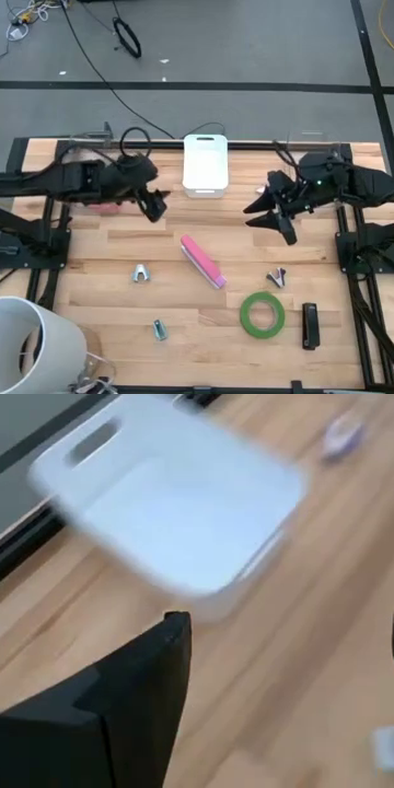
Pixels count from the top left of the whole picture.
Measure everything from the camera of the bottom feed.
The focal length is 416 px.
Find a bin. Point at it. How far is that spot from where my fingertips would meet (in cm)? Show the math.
Where the fingertips would meet: at (296, 634), depth ≈ 11.0 cm
Bin: at (167, 500), depth ≈ 41.3 cm
Ahead = object depth − fingertip depth = 41.3 − 11.0 = 30.3 cm
Right of the fingertips ≈ -10.1 cm
Down from the fingertips ≈ -8.0 cm
Straight-line distance = √(ahead² + right² + down²) = √(30.3² + (-10.1)² + (-8.0)²) = 32.9 cm
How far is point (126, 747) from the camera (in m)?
0.066
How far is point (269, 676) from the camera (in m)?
0.338
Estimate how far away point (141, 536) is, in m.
0.391
